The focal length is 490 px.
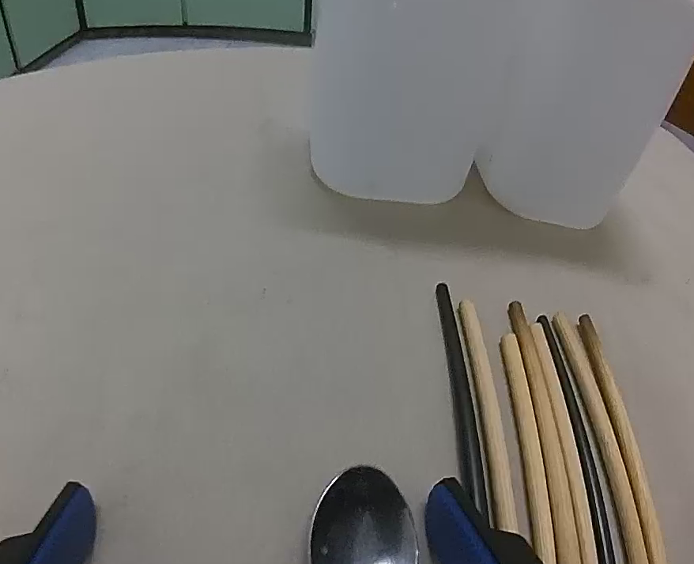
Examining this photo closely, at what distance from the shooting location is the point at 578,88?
15.6 centimetres

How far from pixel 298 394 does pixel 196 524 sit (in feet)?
0.146

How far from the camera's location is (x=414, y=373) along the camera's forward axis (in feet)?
0.453

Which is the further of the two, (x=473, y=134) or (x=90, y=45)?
(x=90, y=45)

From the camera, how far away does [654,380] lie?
0.152 metres

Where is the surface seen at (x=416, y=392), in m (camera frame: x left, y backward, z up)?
(-0.020, -0.134, -0.031)

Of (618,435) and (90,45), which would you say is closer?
(618,435)

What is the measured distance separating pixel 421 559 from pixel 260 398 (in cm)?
6.0

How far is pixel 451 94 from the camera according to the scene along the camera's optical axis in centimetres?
15.8

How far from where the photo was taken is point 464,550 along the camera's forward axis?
87mm

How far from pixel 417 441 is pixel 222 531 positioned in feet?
0.183

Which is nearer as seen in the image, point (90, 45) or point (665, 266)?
point (665, 266)

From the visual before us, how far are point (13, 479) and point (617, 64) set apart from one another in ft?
0.761

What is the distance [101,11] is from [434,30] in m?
1.998

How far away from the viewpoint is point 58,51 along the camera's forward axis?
1.501 m

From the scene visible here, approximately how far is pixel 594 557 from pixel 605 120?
14.9 cm

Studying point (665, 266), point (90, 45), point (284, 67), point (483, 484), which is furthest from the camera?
point (90, 45)

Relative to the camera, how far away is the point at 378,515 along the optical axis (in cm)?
10.1

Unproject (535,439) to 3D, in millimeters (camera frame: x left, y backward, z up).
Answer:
(-56, -126, -42)

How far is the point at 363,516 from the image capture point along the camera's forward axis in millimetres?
101

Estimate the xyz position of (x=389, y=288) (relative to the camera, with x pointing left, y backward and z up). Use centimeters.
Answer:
(-1.4, -15.9, -0.2)

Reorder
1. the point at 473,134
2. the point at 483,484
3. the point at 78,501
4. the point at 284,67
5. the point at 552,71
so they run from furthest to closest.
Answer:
1. the point at 284,67
2. the point at 473,134
3. the point at 552,71
4. the point at 483,484
5. the point at 78,501

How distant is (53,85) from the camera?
24.3 cm
